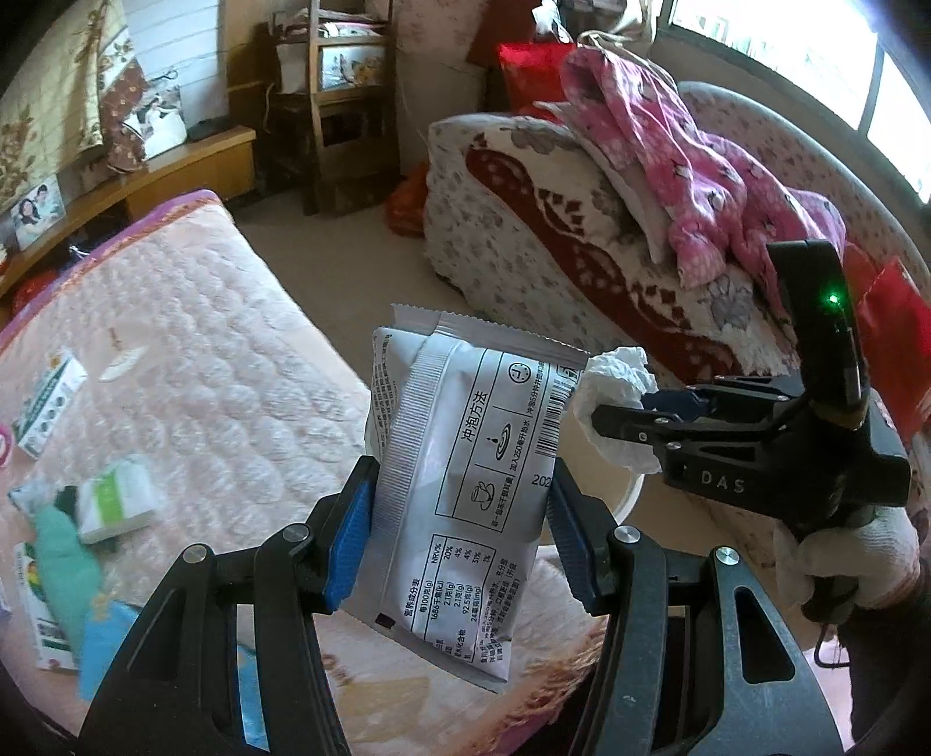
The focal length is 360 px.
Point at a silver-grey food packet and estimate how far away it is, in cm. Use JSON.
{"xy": [460, 466], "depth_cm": 10.2}
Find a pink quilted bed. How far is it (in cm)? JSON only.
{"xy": [204, 326], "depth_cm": 28.7}
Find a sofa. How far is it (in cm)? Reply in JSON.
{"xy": [553, 233], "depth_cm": 61.2}
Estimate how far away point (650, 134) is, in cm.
45.6
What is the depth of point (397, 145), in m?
1.212
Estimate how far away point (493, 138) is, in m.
0.596
